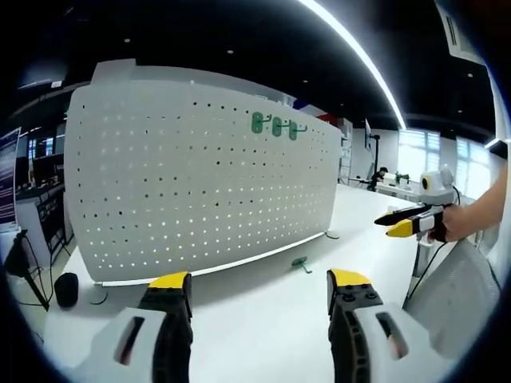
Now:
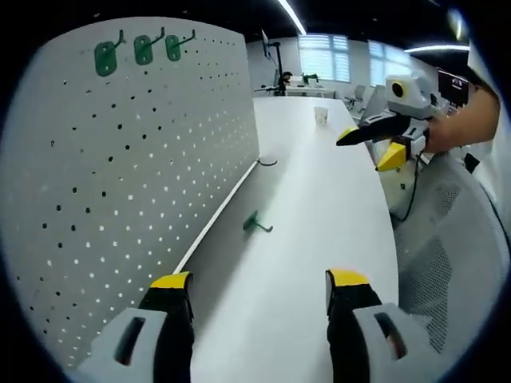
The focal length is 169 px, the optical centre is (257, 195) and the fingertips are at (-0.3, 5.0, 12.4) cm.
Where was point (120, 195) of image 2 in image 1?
[212, 199]
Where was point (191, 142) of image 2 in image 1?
[277, 195]
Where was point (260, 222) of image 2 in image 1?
[305, 265]
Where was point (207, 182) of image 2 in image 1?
[276, 226]
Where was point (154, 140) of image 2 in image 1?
[256, 182]
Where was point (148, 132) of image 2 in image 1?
[255, 175]
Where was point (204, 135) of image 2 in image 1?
[287, 195]
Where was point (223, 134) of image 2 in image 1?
[301, 201]
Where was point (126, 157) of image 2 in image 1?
[227, 182]
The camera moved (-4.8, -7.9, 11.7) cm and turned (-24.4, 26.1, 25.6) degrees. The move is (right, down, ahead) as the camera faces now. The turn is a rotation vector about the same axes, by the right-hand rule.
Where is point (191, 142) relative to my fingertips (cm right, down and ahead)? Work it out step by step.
Match in image 1: (277, 195)
Lens distortion: too large to triangulate
Depth by eye ≈ 23.2 cm
Right of the camera ≈ -10.0 cm
Down from the camera ≈ -7.9 cm
From the fingertips = (right, down, depth) − fingertips = (-10.0, -7.9, 23.2) − (-0.3, 5.0, 12.4) = (-9.7, -12.9, 10.8) cm
Would closing now pinch that exact spot? no
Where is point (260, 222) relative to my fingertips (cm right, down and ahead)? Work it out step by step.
Match in image 1: (305, 265)
Lens distortion: too large to triangulate
Depth by eye ≈ 31.1 cm
Right of the camera = (x − centre x) × depth ÷ focal length = (260 − 257) × 31.1 ÷ 169 = 0.6 cm
Down from the camera = (y − centre y) × depth ÷ focal length = (222 − 195) × 31.1 ÷ 169 = 5.0 cm
From the fingertips = (right, down, depth) − fingertips = (0.6, 5.0, 31.1) − (-0.3, 5.0, 12.4) = (0.9, 0.0, 18.7) cm
Would closing now pinch that exact spot? no
